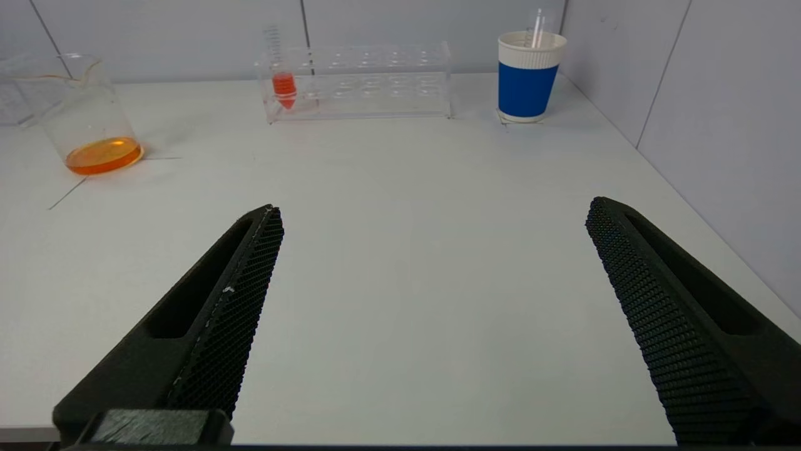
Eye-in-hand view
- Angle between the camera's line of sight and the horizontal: 38°
